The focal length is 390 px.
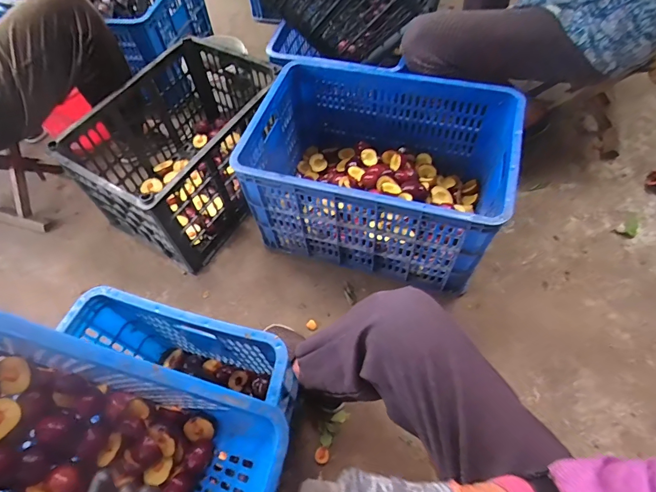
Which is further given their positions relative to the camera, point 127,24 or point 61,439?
point 127,24

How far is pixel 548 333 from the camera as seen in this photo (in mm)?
894

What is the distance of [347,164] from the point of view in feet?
3.42

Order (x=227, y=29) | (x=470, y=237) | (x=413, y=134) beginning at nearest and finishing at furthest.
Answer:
(x=470, y=237) → (x=413, y=134) → (x=227, y=29)

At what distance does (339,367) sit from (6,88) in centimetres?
92.2

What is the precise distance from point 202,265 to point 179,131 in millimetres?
438

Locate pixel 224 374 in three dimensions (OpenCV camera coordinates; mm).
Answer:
(-220, 270, 825)

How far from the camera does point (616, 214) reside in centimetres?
102.0

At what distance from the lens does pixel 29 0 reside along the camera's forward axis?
0.81m

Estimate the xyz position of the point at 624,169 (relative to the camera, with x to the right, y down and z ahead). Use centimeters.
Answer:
(79.2, -20.4, 107.6)

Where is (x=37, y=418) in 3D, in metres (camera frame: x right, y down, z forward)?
(-0.423, 0.252, 0.563)

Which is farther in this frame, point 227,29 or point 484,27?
point 227,29

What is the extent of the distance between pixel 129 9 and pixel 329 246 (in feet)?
3.33

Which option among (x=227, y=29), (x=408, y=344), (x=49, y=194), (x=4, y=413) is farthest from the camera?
(x=227, y=29)

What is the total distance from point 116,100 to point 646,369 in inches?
53.20

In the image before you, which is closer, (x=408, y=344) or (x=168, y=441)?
(x=408, y=344)

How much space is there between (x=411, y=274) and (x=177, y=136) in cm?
79.8

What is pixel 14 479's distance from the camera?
50.4cm

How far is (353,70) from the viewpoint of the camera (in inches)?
36.77

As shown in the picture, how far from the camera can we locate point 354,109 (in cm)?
102.3

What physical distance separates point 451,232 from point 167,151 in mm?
859

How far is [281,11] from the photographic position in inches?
41.68

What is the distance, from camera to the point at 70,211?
1180mm
